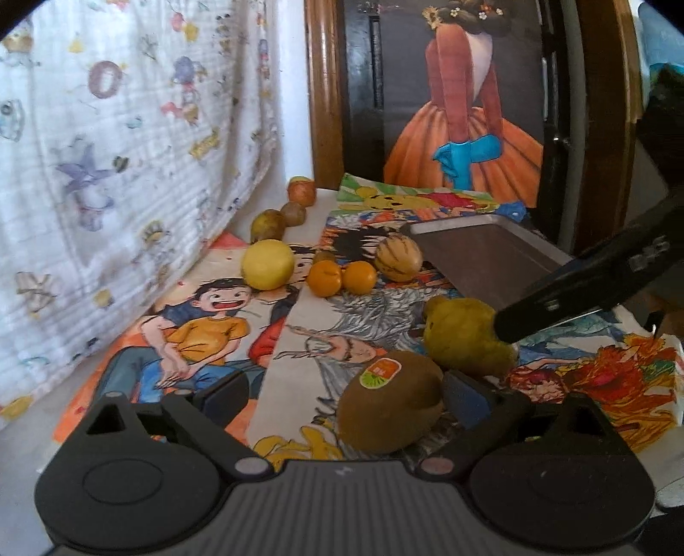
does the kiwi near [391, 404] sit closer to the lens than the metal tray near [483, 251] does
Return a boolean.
True
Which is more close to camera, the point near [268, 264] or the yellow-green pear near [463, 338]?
yellow-green pear
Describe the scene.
A dark gripper is at a brown fruit with a sticker, on a surface covered with colorful cartoon prints. More fruit and a metal tray sit further back. A white printed cloth hangs on the left, and a picture of a figure in an orange skirt stands at the back.
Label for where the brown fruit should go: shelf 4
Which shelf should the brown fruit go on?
The brown fruit should go on shelf 4.
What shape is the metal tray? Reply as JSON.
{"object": "metal tray", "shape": "rectangular"}
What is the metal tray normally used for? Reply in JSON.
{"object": "metal tray", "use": "holding, carrying or baking food"}
